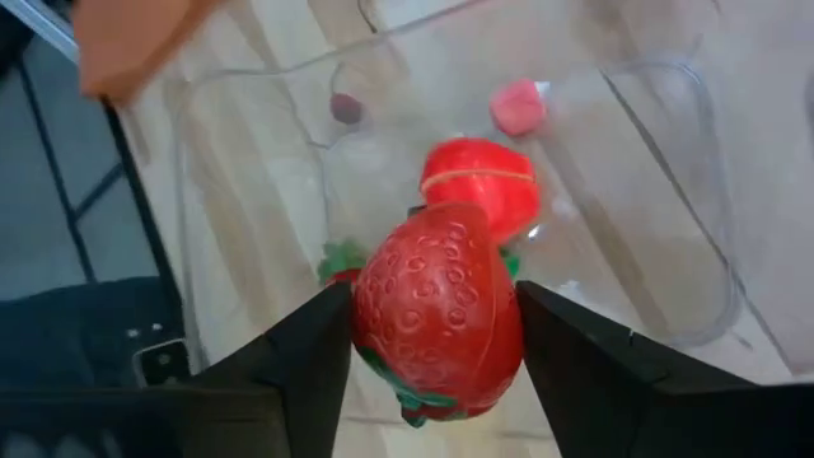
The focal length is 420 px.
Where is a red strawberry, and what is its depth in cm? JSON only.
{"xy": [436, 312], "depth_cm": 8.8}
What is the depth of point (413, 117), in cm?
26.4
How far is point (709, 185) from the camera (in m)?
0.197
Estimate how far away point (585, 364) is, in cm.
7.4
